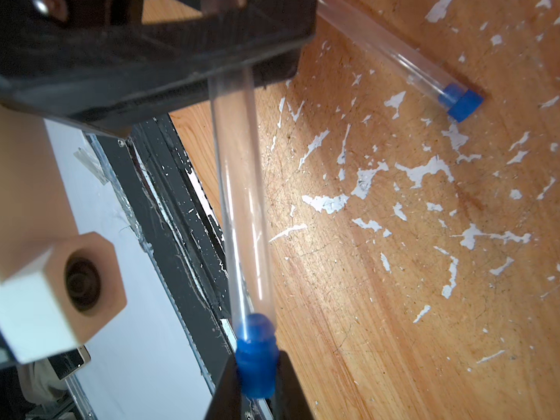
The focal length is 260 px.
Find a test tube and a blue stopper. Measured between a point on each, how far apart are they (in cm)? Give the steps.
Test tube: at (459, 101), depth ≈ 15.6 cm
Blue stopper: at (257, 353), depth ≈ 8.3 cm
Difference across the image ≈ 16.3 cm
Depth difference = 15.6 - 8.3 = 7.3 cm
Straight-line distance = sqrt(difference across the image^2 + depth difference^2) = sqrt(16.3^2 + 7.3^2) = 17.9 cm
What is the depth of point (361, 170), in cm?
20.3
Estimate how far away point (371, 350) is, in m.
0.234
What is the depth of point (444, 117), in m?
0.173
